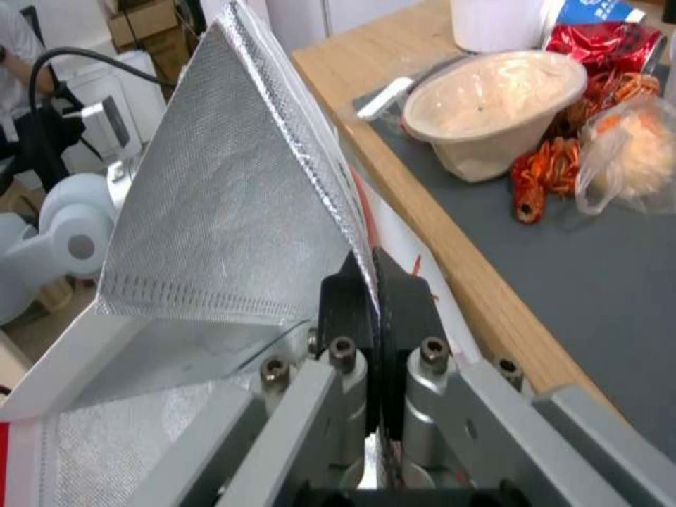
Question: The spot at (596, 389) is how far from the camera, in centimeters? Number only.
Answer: 22.4

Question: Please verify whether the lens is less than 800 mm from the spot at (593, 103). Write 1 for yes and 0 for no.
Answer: 1

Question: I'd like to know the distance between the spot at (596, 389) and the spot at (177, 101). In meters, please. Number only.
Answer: 0.275

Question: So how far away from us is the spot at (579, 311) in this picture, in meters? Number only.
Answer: 0.261

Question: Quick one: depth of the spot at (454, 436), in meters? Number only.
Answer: 0.082

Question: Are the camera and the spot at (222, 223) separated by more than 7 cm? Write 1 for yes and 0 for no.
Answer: 1

